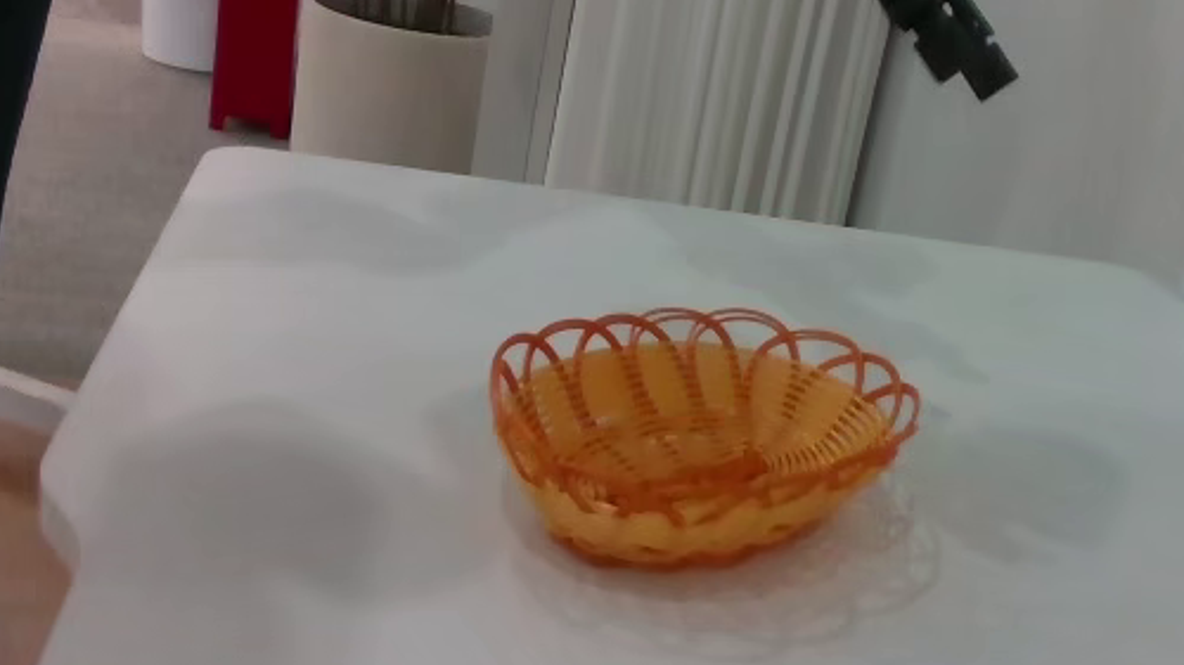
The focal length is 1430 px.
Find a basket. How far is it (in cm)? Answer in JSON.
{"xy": [673, 436], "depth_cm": 57.3}
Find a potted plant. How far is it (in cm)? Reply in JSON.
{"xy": [389, 48], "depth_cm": 248.3}
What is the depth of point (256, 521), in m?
0.474
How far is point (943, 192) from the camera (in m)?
1.700
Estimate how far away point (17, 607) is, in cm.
159.8
